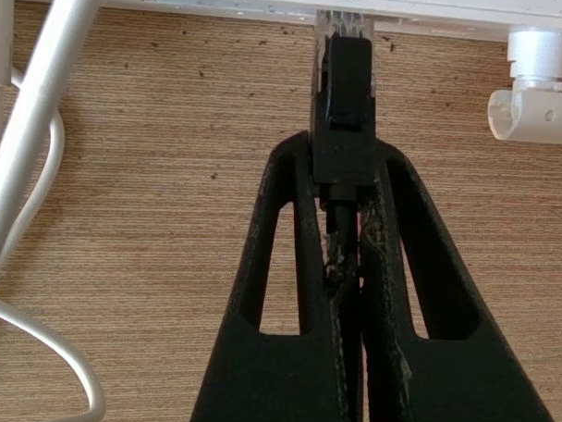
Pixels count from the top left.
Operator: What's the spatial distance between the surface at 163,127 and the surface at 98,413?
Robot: 2.8 inches.
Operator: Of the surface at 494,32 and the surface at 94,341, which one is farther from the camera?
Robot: The surface at 94,341.
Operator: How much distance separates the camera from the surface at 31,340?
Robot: 6.0 inches.
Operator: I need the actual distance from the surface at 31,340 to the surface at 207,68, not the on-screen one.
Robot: 3.2 inches.
